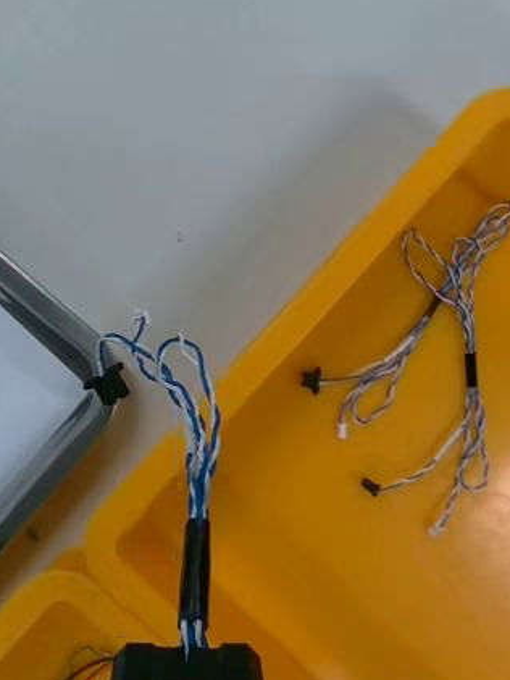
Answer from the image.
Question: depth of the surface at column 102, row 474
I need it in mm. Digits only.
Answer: 354

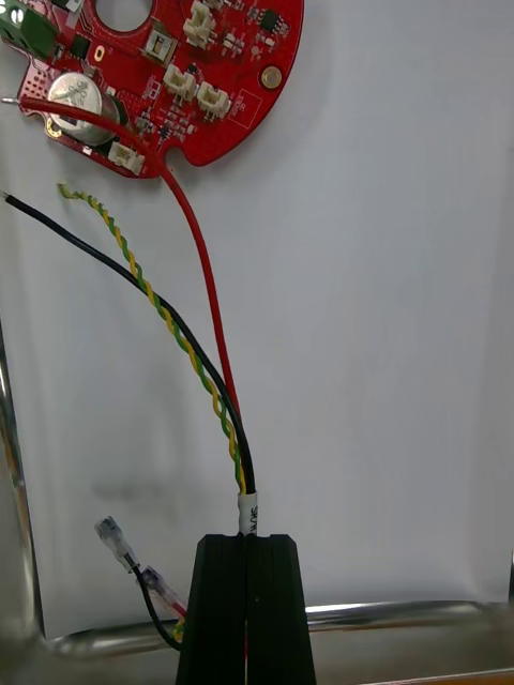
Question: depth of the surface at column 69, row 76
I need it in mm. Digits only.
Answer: 112

